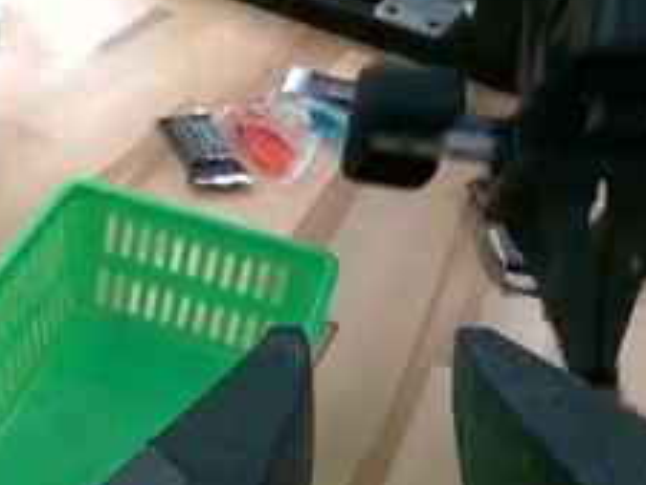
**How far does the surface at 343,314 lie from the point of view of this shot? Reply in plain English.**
Looks like 42.0 centimeters.

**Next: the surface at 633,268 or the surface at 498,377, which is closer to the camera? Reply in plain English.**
The surface at 498,377, by the look of it.

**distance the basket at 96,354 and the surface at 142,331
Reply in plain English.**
Close to 2.2 centimeters.

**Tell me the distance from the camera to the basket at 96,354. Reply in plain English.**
Depth: 37.0 centimeters.

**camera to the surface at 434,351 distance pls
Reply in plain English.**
The camera is 41.4 centimeters from the surface at 434,351.

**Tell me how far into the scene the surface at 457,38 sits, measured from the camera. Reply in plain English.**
Roughly 63.6 centimeters.

